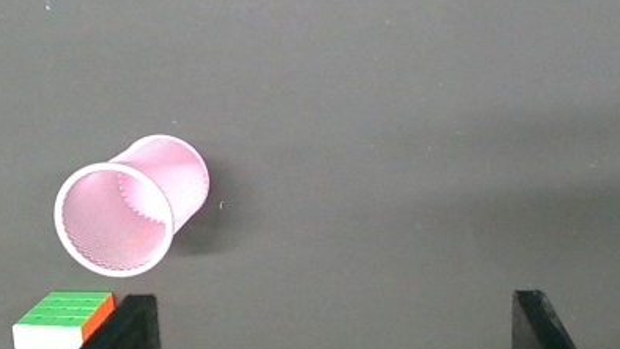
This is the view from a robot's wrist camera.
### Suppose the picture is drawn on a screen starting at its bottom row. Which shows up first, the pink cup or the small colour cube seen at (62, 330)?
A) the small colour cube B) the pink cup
A) the small colour cube

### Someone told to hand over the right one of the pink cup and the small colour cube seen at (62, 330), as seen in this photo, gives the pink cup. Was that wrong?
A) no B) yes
A) no

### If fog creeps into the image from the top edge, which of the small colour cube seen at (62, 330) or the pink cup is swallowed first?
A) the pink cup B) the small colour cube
A) the pink cup

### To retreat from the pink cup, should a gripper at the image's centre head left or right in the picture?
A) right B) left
A) right

